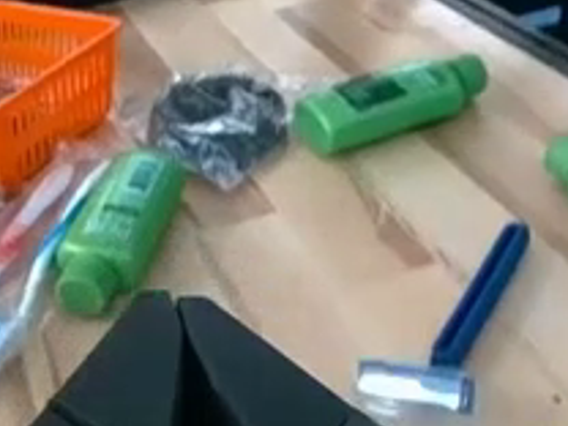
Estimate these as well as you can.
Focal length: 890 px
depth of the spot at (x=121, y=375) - 80 mm
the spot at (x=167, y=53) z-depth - 581 mm
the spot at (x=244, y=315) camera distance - 372 mm
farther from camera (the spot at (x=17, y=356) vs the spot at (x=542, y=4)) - the spot at (x=542, y=4)
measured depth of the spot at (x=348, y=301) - 376 mm
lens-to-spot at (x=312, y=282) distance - 386 mm
